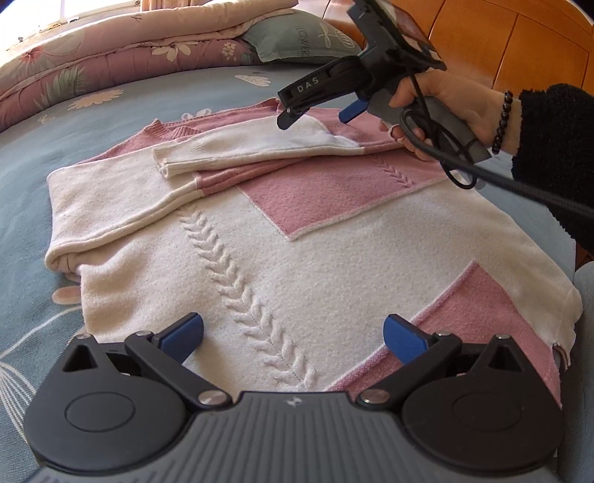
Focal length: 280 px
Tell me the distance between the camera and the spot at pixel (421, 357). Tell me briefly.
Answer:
About 7.9 cm.
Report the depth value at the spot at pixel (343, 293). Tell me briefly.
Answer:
It's about 17.6 cm away.
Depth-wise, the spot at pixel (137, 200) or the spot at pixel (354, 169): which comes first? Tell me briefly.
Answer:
That's the spot at pixel (137, 200).
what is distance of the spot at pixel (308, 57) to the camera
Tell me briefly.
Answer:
The depth is 74.2 cm.
